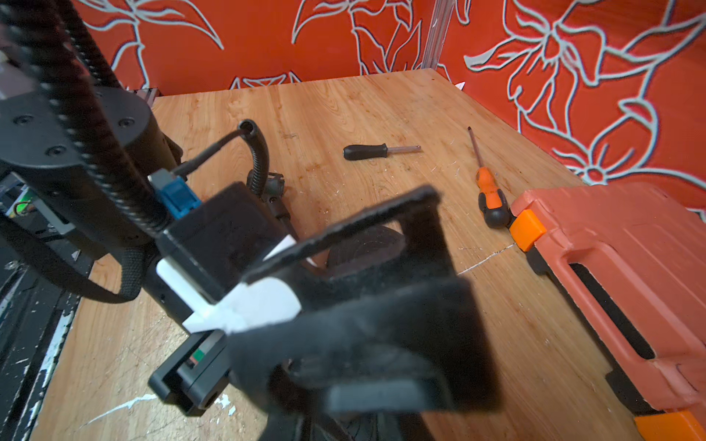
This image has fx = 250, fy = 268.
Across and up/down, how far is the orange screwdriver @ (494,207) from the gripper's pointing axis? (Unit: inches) 7.6in to the right, 1.9in down
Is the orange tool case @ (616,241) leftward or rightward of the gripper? right
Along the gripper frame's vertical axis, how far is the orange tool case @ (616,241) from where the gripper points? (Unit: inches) 2.0in down
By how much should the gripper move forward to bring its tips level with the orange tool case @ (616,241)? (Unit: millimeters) ~162mm
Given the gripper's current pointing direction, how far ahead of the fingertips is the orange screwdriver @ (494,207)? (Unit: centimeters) ~23.4cm
